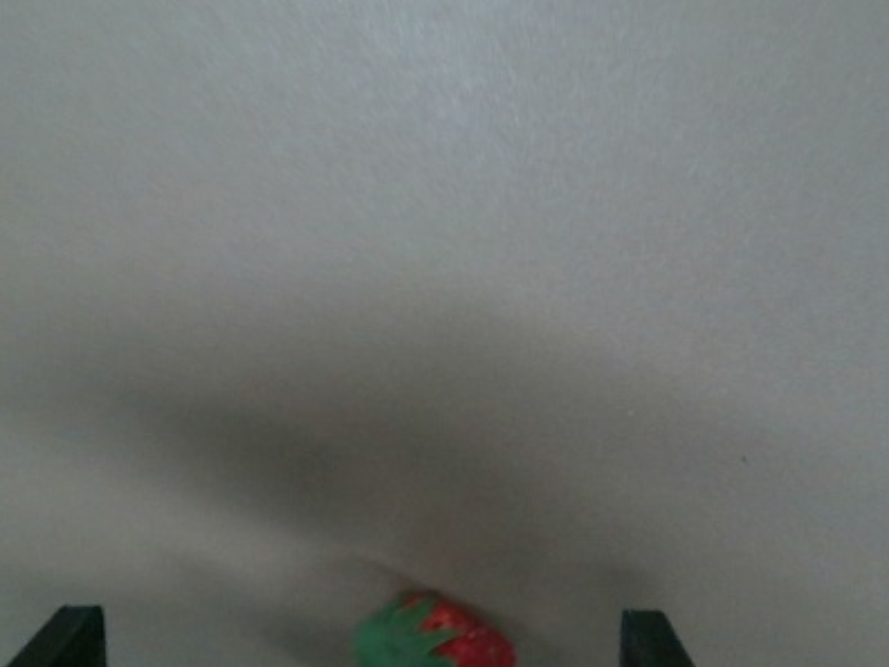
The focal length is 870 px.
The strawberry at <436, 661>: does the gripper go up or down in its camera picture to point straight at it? down
